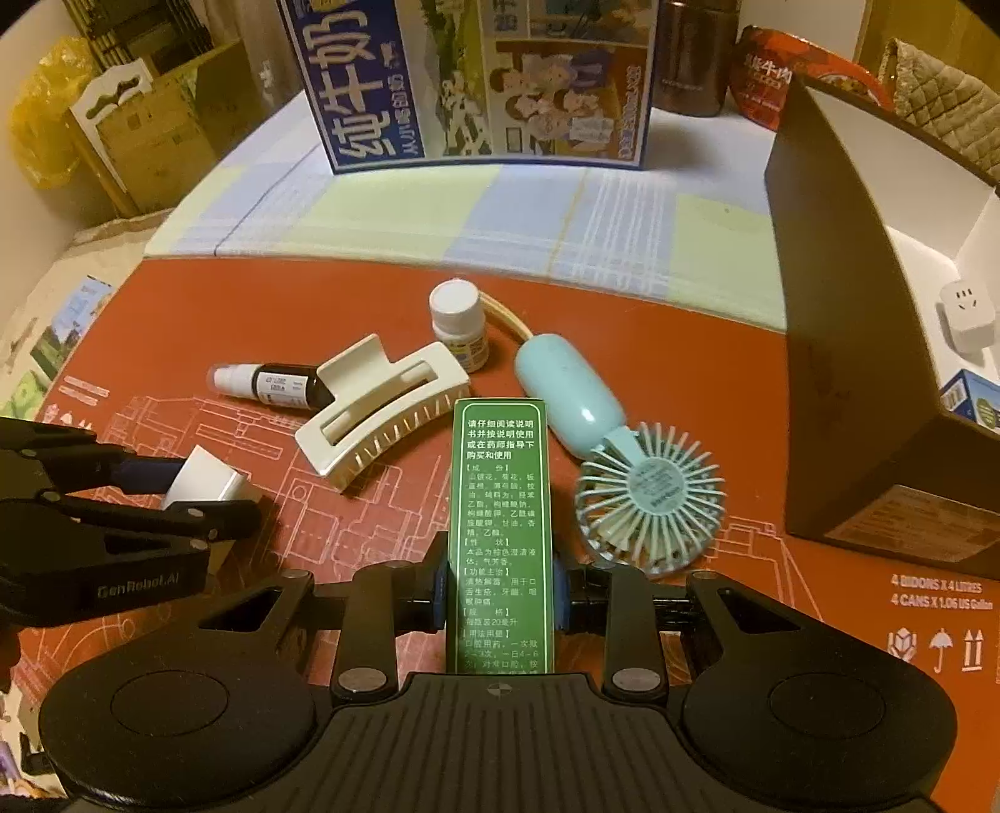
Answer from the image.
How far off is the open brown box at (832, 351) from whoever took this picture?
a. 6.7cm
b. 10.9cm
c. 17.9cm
c.
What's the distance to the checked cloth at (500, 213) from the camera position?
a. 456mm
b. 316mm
b.
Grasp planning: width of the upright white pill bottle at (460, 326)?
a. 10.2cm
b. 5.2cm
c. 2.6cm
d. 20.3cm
c.
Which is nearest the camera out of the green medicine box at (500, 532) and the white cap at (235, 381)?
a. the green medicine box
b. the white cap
a.
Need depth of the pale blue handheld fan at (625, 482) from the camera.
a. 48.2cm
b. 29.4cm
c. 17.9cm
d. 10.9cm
c.
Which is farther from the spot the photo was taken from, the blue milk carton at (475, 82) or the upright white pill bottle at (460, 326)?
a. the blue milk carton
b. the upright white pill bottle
a.
